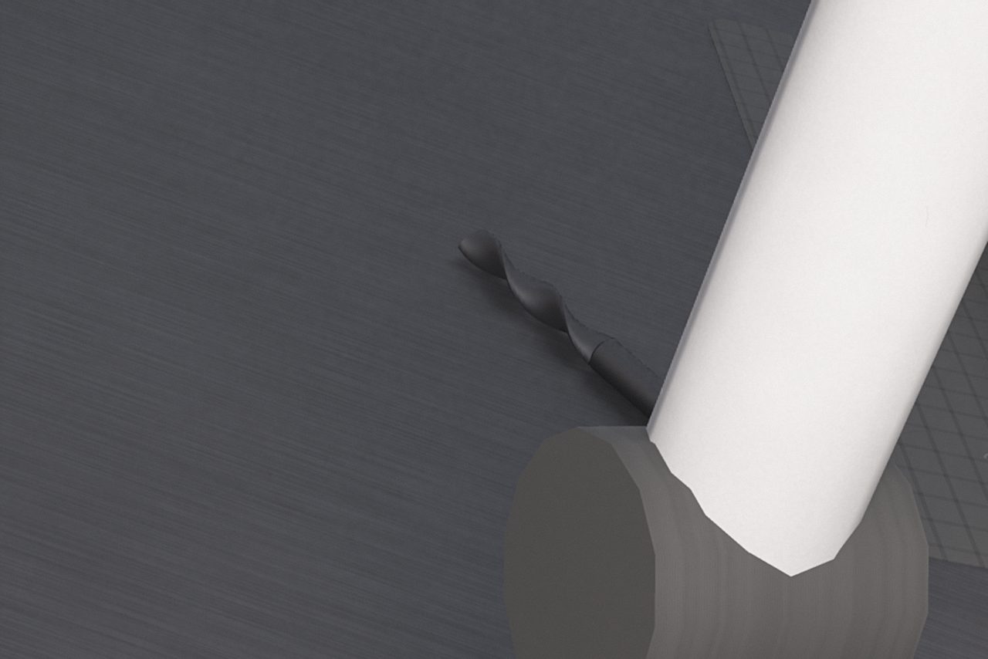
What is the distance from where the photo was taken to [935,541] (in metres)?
0.676

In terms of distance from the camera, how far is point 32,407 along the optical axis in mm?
598

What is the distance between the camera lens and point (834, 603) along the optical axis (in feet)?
1.324

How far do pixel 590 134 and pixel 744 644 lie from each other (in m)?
0.436

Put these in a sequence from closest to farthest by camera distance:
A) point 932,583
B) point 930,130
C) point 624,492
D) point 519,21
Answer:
1. point 930,130
2. point 624,492
3. point 932,583
4. point 519,21

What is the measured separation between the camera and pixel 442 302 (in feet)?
2.291

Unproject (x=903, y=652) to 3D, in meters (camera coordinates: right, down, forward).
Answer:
(0.072, 0.057, 0.415)

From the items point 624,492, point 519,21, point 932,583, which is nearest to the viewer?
point 624,492

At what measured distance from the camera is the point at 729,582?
0.393 m

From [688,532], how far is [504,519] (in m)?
0.232

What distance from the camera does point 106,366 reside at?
0.622m

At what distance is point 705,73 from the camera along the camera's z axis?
2.905 ft

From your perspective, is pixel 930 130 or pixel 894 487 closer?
pixel 930 130

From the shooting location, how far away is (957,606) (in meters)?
0.653

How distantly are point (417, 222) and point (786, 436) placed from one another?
0.358 m

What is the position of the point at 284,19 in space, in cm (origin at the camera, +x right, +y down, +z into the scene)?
(-7.3, -10.8, 81.5)

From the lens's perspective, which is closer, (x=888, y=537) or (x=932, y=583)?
(x=888, y=537)

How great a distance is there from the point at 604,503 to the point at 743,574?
0.026 m

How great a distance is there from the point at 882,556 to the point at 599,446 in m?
0.054

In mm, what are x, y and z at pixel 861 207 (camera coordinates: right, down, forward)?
(57, -19, 364)

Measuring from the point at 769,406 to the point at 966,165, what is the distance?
0.170 feet

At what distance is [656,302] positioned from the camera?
29.02 inches
